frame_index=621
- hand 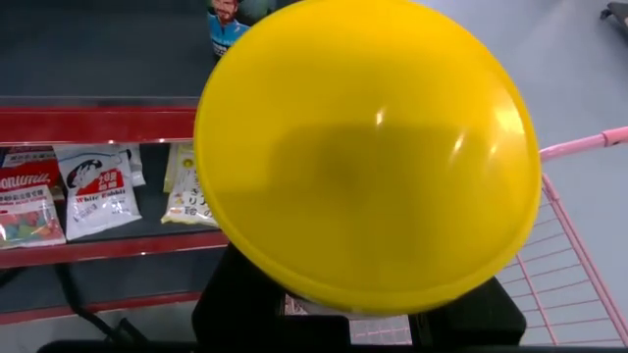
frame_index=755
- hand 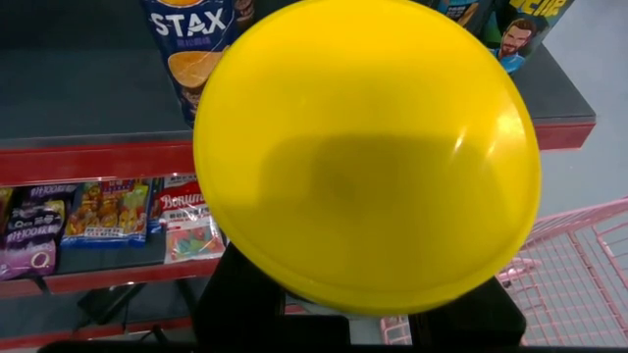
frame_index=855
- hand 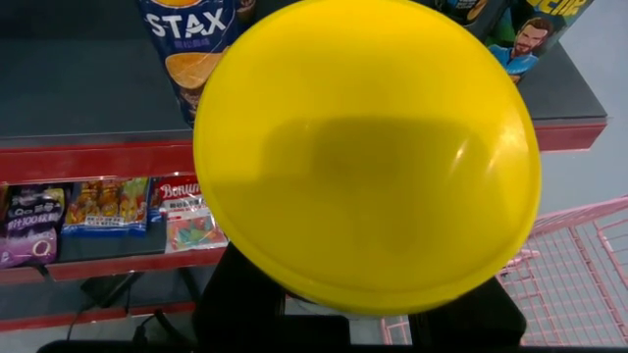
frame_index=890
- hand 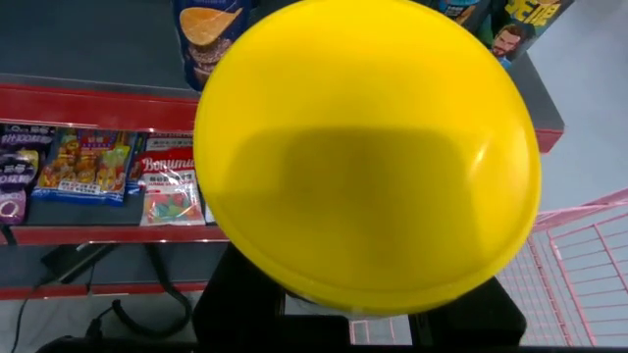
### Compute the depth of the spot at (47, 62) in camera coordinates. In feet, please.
The spot at (47, 62) has a depth from the camera of 1 foot.

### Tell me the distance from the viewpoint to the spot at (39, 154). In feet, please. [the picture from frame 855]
The camera sees the spot at (39, 154) at a depth of 1 foot.

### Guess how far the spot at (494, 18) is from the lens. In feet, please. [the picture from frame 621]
The spot at (494, 18) has a depth from the camera of 7 feet.

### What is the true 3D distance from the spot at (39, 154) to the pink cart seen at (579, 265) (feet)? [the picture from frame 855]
In the real scene, the spot at (39, 154) and the pink cart seen at (579, 265) are separated by 3 feet, point to point.

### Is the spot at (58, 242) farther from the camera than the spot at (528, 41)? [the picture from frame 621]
no

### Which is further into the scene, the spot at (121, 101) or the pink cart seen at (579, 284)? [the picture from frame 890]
Comparing how far the spot at (121, 101) and the pink cart seen at (579, 284) are from the camera, the farther is the pink cart seen at (579, 284).

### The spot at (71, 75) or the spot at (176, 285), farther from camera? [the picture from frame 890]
In terms of distance to the camera, between the spot at (71, 75) and the spot at (176, 285) the larger belongs to the spot at (176, 285).

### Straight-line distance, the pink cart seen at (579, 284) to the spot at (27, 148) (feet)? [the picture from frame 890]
The direct distance between the pink cart seen at (579, 284) and the spot at (27, 148) works out to 4 feet.

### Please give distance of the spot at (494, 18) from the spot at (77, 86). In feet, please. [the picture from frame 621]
The distance of the spot at (494, 18) from the spot at (77, 86) is about 8 feet.

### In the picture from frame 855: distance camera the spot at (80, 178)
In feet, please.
The spot at (80, 178) appears at a camera distance of 1 foot.

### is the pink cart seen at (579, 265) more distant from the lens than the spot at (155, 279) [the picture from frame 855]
no

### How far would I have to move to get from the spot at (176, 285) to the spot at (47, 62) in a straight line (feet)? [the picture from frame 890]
Between the spot at (176, 285) and the spot at (47, 62), the distance is 3 feet.

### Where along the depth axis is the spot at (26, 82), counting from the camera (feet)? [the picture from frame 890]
The camera is separated from the spot at (26, 82) by 1 foot.

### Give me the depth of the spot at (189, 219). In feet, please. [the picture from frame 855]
The estimated depth of the spot at (189, 219) from the camera is 2 feet.

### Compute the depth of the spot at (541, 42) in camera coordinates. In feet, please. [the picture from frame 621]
The depth of the spot at (541, 42) is 7 feet.

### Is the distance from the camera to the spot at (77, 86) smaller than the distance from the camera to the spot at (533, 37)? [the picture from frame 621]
yes

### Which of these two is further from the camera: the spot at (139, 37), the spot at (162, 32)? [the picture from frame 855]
When the spot at (139, 37) and the spot at (162, 32) are compared by camera distance, the farther is the spot at (139, 37).

